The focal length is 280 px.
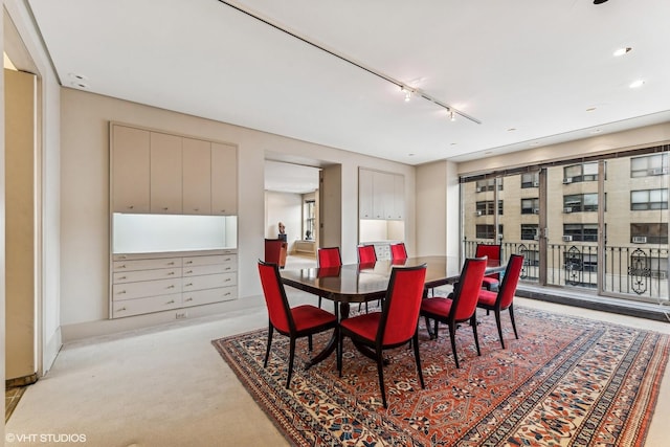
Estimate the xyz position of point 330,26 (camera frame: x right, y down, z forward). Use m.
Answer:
(-0.03, -1.46, 2.10)

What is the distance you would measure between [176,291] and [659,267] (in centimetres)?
738

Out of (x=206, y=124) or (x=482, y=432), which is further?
(x=206, y=124)

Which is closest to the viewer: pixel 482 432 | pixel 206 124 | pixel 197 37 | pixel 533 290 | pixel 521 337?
pixel 482 432

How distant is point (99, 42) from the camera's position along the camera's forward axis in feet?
7.57

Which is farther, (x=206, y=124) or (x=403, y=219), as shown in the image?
(x=403, y=219)

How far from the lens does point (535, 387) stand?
86.6 inches

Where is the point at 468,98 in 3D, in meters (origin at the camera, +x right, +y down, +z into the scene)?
(1.57, -1.46, 3.32)

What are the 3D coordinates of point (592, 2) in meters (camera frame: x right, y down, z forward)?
(1.67, -1.44, 1.84)

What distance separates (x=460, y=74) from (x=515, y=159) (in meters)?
3.80

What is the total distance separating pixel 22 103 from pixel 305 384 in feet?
10.5

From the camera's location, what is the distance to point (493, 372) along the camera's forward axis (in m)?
2.44

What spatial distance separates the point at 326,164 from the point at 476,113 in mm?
2884

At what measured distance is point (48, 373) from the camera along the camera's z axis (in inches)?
95.5

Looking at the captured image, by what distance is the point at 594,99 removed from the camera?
331cm

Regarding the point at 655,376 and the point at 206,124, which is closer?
the point at 655,376

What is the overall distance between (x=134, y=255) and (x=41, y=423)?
1.89 meters

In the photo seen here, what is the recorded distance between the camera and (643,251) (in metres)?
4.73

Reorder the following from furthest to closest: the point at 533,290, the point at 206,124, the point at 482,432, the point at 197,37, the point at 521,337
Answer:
the point at 533,290 → the point at 206,124 → the point at 521,337 → the point at 197,37 → the point at 482,432

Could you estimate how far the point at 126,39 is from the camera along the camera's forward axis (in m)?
2.26

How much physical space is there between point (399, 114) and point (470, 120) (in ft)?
3.59

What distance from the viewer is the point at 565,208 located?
5.36 meters

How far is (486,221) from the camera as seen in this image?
6.38 metres
